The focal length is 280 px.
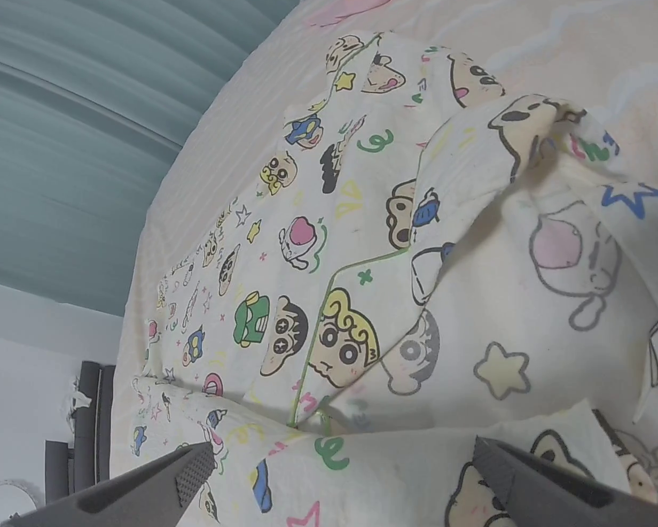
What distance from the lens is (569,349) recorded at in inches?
2.58

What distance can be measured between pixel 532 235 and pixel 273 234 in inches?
7.67

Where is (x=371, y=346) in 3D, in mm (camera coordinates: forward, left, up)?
(122, -20, -38)

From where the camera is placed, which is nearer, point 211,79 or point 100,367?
point 211,79

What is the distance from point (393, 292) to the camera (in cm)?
12.5

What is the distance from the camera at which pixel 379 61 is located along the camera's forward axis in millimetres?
192

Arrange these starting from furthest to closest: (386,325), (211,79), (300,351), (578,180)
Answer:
(211,79) > (300,351) > (386,325) > (578,180)

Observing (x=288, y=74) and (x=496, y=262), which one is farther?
(x=288, y=74)

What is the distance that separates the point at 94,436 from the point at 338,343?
2.29m

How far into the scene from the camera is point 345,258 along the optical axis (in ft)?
0.48

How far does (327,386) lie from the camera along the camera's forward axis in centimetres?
12.5

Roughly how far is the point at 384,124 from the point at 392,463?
179 mm

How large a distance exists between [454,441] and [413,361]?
3.8 cm

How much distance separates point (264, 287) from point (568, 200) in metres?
0.20

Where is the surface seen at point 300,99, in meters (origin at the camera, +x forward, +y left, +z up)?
(0.325, 0.035, 0.205)

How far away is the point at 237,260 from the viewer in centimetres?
27.0

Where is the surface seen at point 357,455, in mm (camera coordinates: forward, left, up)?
(89, -11, -73)

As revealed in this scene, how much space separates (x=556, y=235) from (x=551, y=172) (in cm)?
2.7

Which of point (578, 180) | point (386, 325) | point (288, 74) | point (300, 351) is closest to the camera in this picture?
point (578, 180)

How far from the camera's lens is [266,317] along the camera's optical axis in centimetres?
20.8

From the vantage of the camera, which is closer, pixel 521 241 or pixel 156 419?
pixel 521 241

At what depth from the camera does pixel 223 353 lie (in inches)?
9.34

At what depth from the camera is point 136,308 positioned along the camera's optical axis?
62.1 centimetres
